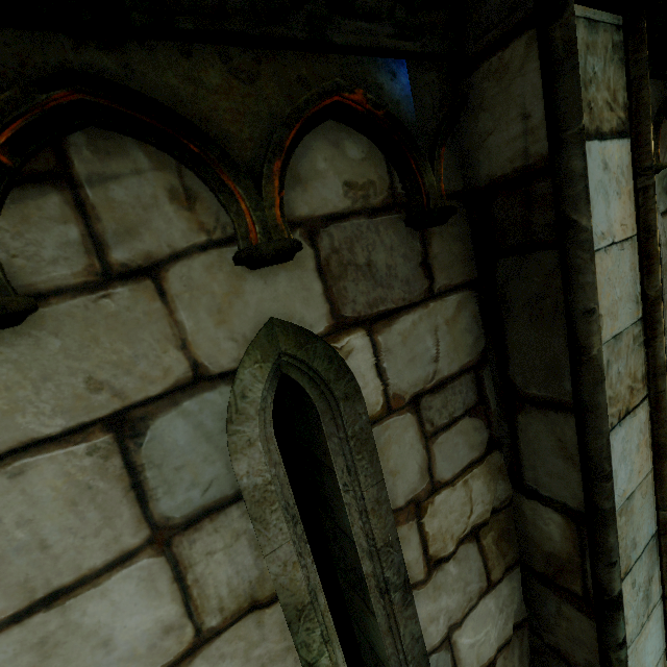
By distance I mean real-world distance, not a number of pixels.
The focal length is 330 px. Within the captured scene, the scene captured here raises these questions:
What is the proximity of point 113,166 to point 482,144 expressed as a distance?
3.25ft

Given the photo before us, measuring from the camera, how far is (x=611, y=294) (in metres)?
1.07

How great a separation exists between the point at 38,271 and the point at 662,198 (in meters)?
2.83

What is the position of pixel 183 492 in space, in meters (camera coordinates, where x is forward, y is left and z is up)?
(0.74, 0.33, -0.35)

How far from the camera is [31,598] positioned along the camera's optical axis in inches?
24.8

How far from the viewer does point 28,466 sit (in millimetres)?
611

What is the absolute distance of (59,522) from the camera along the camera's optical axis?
2.09 feet

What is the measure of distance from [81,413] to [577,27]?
152cm

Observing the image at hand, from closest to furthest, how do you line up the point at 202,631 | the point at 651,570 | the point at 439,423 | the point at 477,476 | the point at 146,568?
the point at 146,568 < the point at 202,631 < the point at 439,423 < the point at 477,476 < the point at 651,570

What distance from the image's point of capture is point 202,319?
29.2 inches

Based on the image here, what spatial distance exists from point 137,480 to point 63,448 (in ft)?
0.49

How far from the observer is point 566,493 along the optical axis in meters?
1.13

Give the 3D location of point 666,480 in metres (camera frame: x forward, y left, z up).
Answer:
(1.32, -1.32, -0.58)

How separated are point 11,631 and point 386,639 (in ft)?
3.40

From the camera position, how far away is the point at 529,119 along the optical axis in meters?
0.89

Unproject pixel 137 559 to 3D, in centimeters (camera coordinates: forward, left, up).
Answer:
(72, 42, -48)

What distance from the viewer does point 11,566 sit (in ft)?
1.99

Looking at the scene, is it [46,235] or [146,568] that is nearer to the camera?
[46,235]

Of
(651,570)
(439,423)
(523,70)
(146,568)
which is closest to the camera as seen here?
(146,568)

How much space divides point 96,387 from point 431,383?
0.91m

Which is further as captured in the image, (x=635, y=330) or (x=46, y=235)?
(x=635, y=330)

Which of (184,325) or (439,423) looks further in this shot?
(439,423)

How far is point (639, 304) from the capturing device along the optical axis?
1176 millimetres
